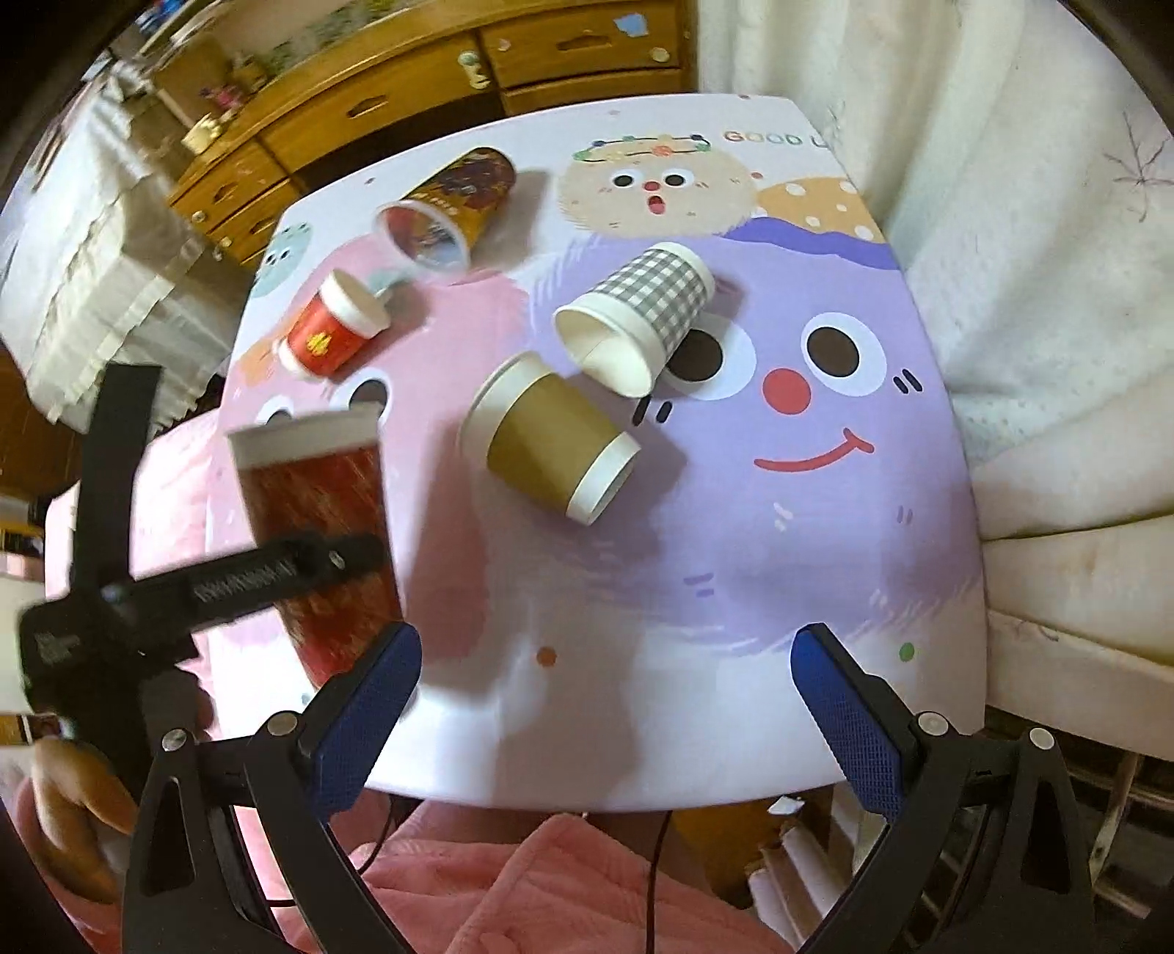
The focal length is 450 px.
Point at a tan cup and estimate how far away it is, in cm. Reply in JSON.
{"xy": [532, 428], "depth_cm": 24.4}
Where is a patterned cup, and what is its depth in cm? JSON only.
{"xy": [621, 332], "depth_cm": 24.0}
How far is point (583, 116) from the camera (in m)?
0.382
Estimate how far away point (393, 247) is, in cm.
32.8
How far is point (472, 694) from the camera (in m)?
0.286
